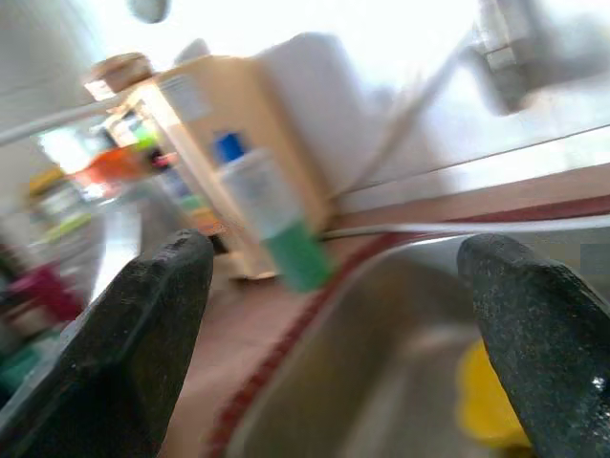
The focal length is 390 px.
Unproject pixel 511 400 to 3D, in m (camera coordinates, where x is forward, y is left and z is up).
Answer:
(0.074, -0.040, -0.033)

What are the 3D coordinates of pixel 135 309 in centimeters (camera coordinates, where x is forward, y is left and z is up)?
(6.3, 2.8, -1.3)

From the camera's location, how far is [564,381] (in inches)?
2.53

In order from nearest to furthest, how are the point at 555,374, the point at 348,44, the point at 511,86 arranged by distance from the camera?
the point at 555,374 < the point at 511,86 < the point at 348,44

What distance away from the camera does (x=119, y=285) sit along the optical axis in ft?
0.22

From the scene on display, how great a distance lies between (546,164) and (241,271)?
1.197 feet

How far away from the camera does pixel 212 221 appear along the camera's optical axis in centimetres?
47.5

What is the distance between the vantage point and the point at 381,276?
0.45 meters

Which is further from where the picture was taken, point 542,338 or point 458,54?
point 458,54

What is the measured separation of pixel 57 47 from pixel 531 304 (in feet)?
3.27

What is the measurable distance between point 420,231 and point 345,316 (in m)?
0.12

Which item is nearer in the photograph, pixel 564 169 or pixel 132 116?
pixel 564 169

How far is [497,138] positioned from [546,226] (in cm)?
11.6

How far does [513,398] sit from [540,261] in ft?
0.09

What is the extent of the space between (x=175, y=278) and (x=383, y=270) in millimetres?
391

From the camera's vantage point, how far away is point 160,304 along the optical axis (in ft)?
0.22

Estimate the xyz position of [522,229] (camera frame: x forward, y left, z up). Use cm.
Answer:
(34.6, -19.5, -0.1)

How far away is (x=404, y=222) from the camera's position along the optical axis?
46.2cm

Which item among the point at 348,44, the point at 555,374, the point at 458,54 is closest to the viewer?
the point at 555,374

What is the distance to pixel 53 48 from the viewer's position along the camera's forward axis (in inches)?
31.85

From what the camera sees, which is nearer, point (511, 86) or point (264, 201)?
point (511, 86)

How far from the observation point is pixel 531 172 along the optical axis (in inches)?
15.76

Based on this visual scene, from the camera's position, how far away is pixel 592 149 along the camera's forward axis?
0.36m
